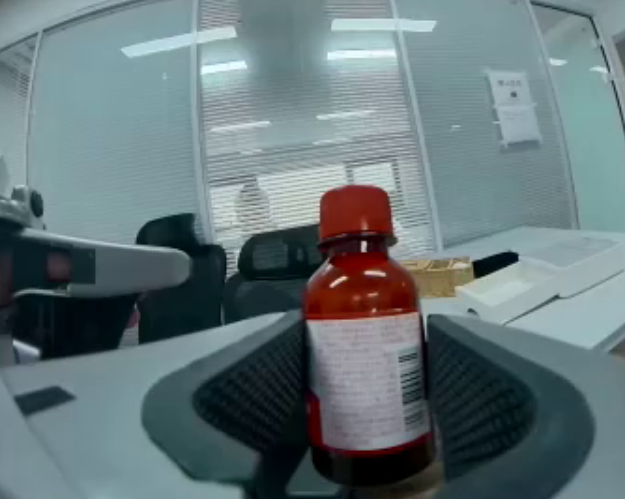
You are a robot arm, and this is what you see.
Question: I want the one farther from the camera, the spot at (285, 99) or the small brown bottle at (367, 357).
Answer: spot at (285, 99)

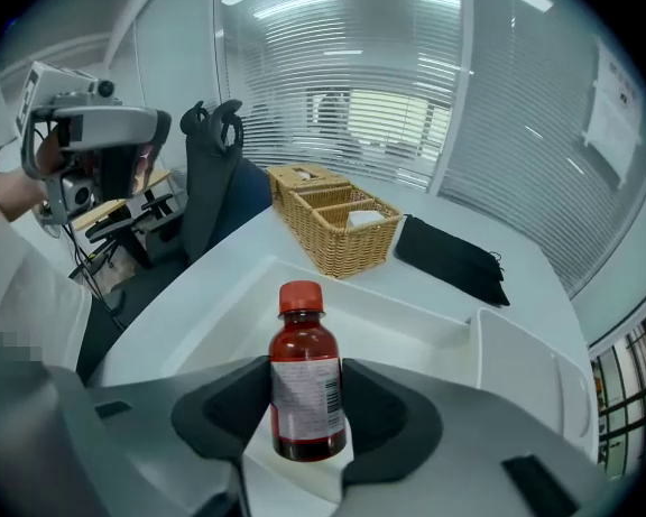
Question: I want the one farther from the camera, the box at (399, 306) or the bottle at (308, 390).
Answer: box

